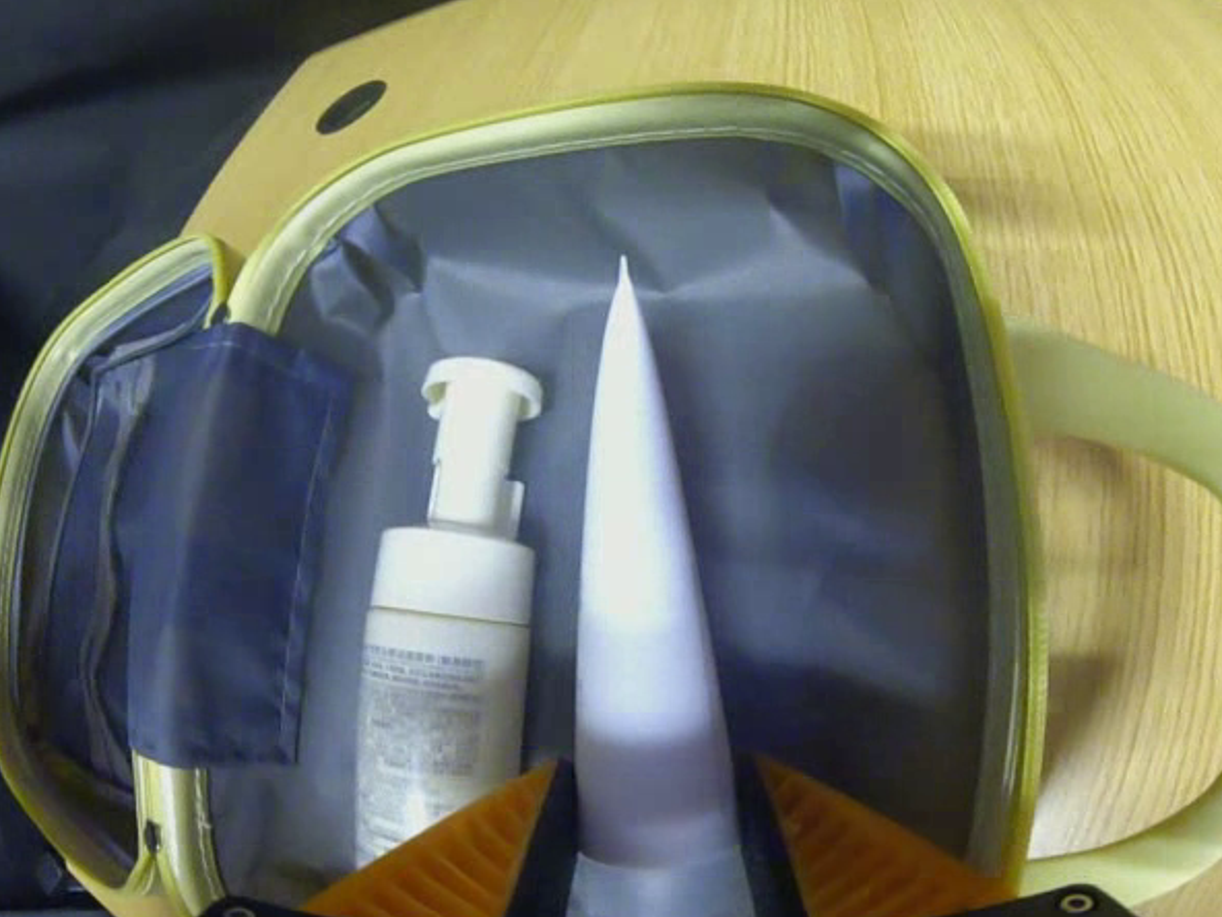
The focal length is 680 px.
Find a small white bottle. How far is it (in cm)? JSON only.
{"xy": [440, 730], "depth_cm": 16.0}
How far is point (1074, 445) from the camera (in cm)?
16.5
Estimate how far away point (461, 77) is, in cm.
30.7
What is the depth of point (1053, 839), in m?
0.149
